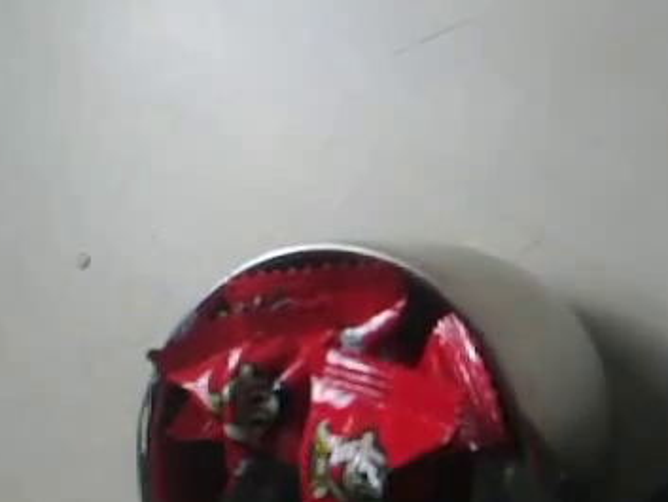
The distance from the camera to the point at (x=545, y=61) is 21 cm.
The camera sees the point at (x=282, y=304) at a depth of 14 cm.
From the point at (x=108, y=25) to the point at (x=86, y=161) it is 4 cm.
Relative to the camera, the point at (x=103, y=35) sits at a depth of 27 cm.
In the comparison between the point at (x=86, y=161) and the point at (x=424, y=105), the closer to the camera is the point at (x=424, y=105).
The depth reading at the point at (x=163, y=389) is 15 cm.
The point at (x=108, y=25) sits 27 cm from the camera.
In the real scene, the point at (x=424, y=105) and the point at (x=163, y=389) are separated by 10 cm, point to point.
